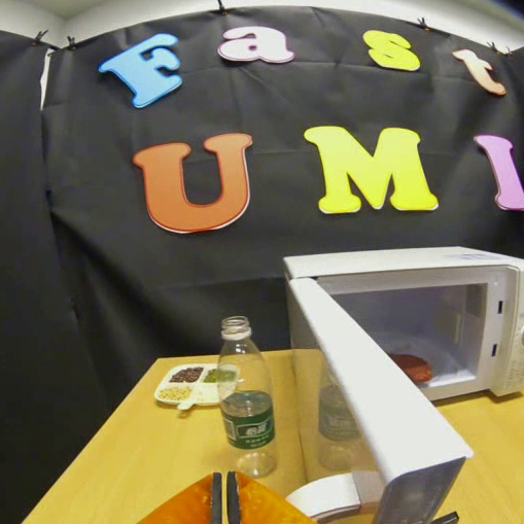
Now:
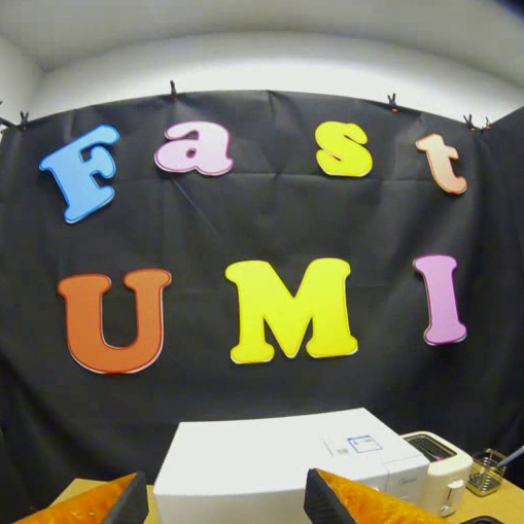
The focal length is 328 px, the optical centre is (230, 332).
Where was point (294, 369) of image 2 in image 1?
[380, 223]
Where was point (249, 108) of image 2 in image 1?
[298, 18]
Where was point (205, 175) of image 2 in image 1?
[270, 62]
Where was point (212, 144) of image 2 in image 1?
[271, 41]
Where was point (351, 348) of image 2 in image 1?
[432, 204]
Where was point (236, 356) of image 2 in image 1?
[324, 206]
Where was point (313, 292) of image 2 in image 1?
[389, 154]
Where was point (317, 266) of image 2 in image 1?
[389, 133]
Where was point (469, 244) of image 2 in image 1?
[519, 134]
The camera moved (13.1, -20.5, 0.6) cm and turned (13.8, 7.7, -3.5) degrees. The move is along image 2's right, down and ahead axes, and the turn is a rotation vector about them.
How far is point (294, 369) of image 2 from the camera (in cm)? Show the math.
Match in image 1: (380, 223)
Lens distortion: too large to triangulate
Depth by eye ≈ 84.9 cm
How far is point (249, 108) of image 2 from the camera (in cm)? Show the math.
Match in image 1: (298, 18)
Lens distortion: too large to triangulate
Depth by eye ≈ 81.7 cm
